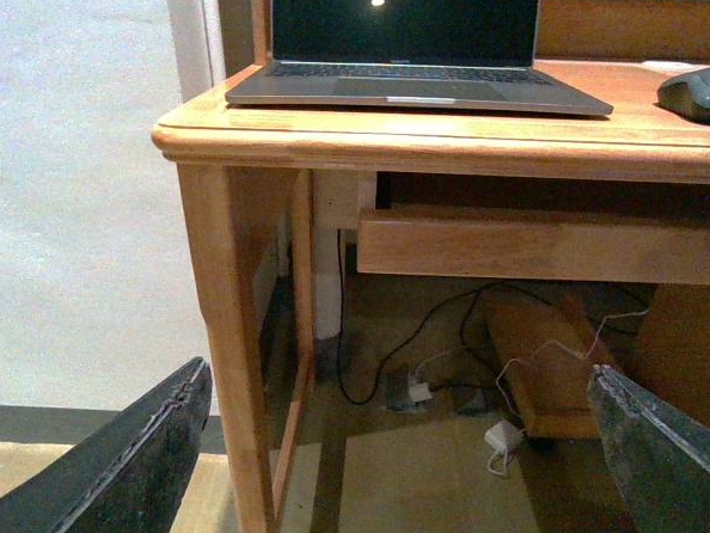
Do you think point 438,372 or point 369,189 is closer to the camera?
Point 369,189

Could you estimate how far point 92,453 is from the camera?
~0.070 meters

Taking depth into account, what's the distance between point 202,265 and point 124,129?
~0.347 meters

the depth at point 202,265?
~0.378 meters

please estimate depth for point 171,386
~0.086 meters

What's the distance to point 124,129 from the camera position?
~0.618 meters

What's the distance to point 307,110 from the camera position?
~0.357 meters

